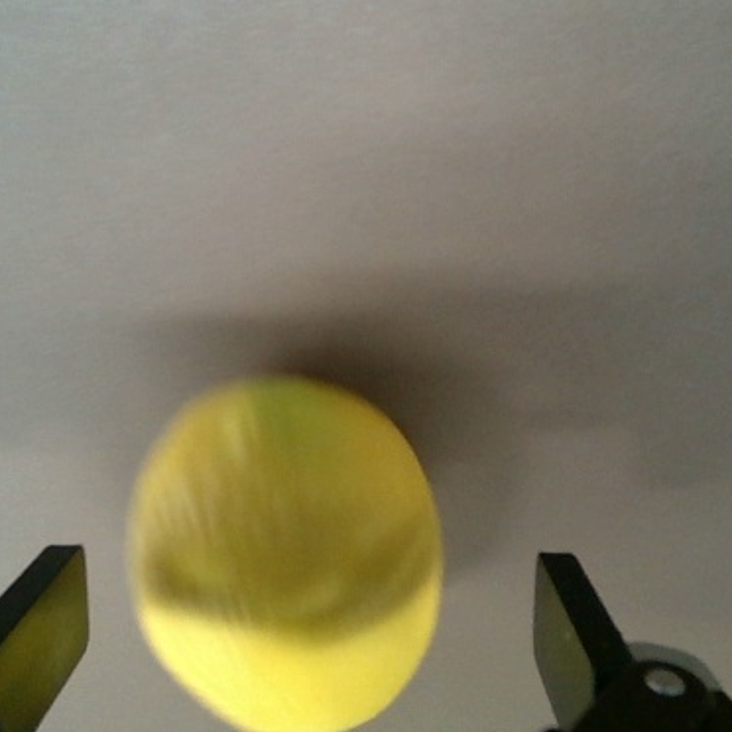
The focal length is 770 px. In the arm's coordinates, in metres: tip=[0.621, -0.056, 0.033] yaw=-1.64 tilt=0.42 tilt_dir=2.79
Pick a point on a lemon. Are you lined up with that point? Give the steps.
Lemon: at (286, 581)
Where the gripper would land: (312, 590)
Offset right in the picture ≈ 0.000 m
Offset up in the picture ≈ 0.028 m
Picture right, in the arm's axes = (cos(yaw), sin(yaw)) = (cos(-1.64), sin(-1.64)) = (-0.069, -0.998)
Picture up, in the arm's axes = (-sin(yaw), cos(yaw)) = (0.998, -0.069)
Move = offset right × picture right + offset up × picture up = 0.000 × (-0.069, -0.998) + 0.028 × (0.998, -0.069) = (0.028, -0.002) m
New position = tip + move = (0.621, -0.056) + (0.028, -0.002) = (0.649, -0.058) m
Distance to move = √(0.028² + (-0.002)²) = 0.028 m
Lined up (within 0.02 m)? 0.028 ≥ 0.02, so no
